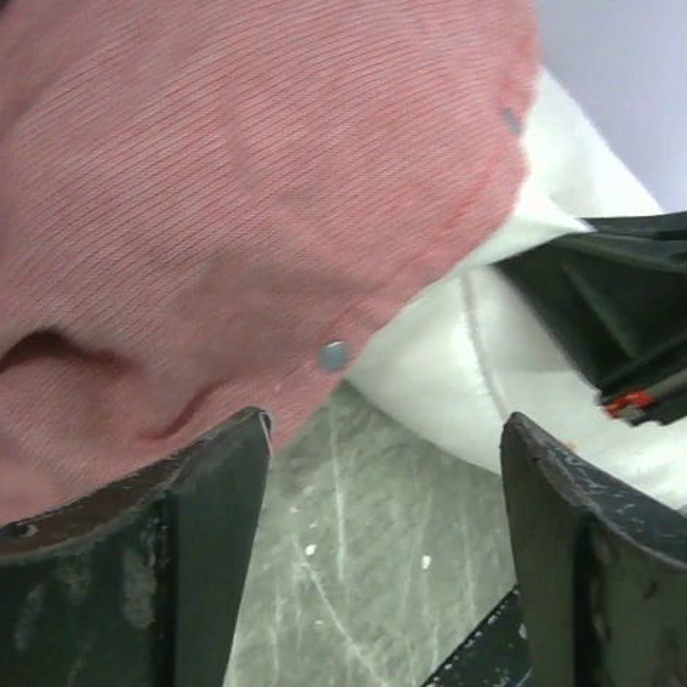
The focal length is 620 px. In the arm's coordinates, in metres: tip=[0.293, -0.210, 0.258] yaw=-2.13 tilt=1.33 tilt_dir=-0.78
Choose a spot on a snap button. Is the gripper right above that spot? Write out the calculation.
Snap button: at (335, 351)
Going straight down, the gripper lands at: (77, 498)
Gap right in the picture ≈ 0.023 m
Gap up in the picture ≈ 0.037 m
Picture right, in the arm's axes = (cos(yaw), sin(yaw)) = (cos(-2.13), sin(-2.13)) = (-0.531, -0.848)
Picture up, in the arm's axes = (-sin(yaw), cos(yaw)) = (0.848, -0.531)
Move = gap right · picture right + gap up · picture up = 0.023 · (-0.531, -0.848) + 0.037 · (0.848, -0.531) = (0.019, -0.039) m
Target = tip + move = (0.293, -0.210) + (0.019, -0.039) = (0.312, -0.249) m
Length of the move = √(0.019² + (-0.039)²) = 0.043 m
Lined up (within 0.02 m)? 0.043 ≥ 0.02, so no
